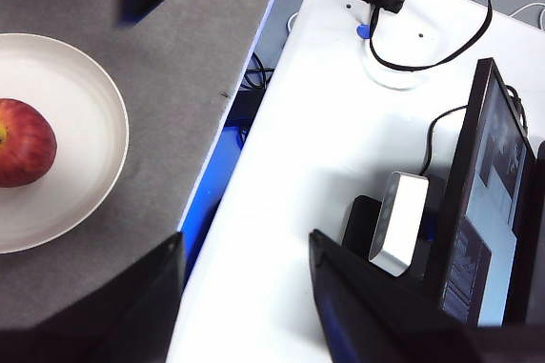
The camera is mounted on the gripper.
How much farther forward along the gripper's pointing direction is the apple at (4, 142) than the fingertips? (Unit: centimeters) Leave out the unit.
20.0
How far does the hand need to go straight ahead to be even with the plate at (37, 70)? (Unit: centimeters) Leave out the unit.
29.7
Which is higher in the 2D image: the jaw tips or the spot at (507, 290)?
the jaw tips
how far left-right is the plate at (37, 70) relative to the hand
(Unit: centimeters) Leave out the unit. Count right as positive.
-19.7
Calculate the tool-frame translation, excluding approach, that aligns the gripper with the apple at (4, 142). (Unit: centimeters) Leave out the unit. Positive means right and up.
(-18.5, -3.4)
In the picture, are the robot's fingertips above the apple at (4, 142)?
no
